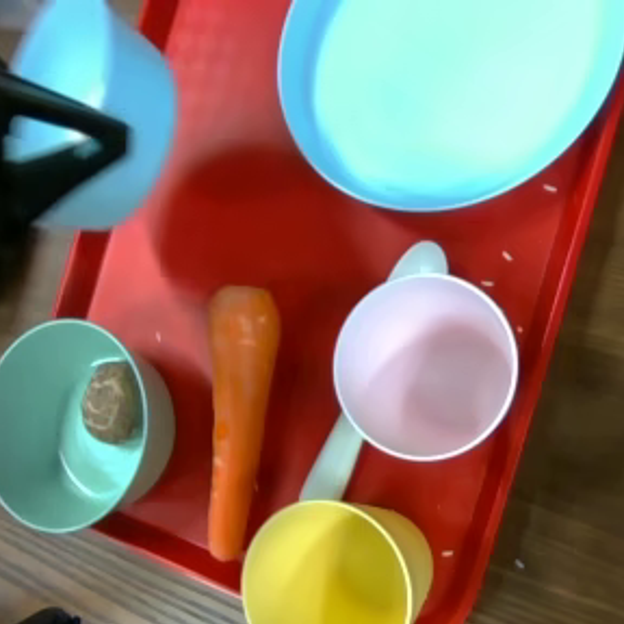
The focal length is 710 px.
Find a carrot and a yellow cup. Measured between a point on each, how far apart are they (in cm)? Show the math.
Carrot: at (245, 323), depth ~ 36.5 cm
Yellow cup: at (336, 564), depth ~ 35.7 cm
Offset in the image plane ~ 13.2 cm
Depth offset = 36.5 - 35.7 = 0.8 cm
Straight-line distance = sqrt(offset in the image plane**2 + depth offset**2) = sqrt(13.2**2 + 0.8**2) = 13.2 cm
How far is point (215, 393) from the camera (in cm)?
37.6
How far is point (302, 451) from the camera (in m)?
0.390
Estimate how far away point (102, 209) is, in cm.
31.8
